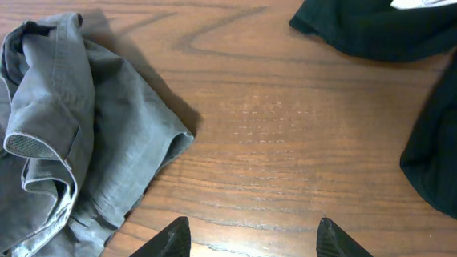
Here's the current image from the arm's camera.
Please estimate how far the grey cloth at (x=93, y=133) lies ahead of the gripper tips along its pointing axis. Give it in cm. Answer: ~19.6 centimetres
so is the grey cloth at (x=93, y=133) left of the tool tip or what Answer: yes
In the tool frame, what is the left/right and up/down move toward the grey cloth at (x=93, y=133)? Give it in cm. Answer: left by 18.2 centimetres; down by 4.0 centimetres
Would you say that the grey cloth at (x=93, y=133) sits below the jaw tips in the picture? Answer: no
